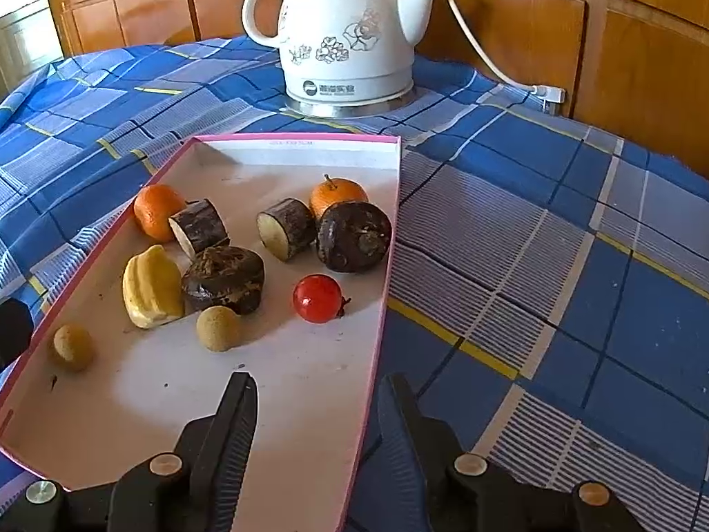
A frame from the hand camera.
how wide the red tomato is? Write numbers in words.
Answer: three centimetres
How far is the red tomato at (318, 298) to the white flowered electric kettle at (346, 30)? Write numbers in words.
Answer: twenty-nine centimetres
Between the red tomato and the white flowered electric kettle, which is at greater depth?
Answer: the white flowered electric kettle
